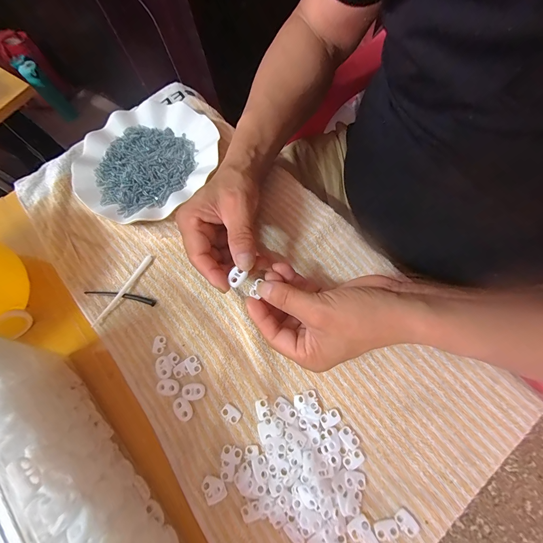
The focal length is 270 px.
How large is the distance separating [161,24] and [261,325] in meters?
0.68

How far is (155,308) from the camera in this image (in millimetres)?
302

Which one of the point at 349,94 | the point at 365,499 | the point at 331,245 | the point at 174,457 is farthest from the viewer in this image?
the point at 349,94

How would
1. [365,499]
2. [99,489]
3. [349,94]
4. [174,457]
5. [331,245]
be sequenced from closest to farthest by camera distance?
[99,489] < [365,499] < [174,457] < [331,245] < [349,94]

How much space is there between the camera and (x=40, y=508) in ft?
0.54

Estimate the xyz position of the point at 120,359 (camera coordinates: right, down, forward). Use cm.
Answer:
(-15.8, 9.3, 28.7)

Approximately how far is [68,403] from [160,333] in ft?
0.30

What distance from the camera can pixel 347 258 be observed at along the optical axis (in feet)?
0.99

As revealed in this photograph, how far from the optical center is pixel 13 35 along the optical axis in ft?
3.33

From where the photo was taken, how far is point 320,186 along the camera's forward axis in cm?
40.4

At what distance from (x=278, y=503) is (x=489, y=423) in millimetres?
196

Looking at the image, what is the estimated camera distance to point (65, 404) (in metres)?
0.23

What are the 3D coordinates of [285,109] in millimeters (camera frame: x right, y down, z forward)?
(16, -190, 320)

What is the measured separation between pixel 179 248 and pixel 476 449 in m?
0.35

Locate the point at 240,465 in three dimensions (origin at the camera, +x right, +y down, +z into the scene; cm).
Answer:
(-2.8, 17.3, 24.3)

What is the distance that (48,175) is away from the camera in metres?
0.38

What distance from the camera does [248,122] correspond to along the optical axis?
11.88 inches

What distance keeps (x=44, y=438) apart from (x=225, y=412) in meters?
0.14

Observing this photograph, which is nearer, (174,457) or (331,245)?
(174,457)

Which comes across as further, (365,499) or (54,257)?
(54,257)

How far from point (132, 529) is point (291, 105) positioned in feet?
1.38

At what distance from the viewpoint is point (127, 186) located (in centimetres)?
33.9

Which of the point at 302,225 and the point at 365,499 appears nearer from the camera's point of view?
the point at 365,499
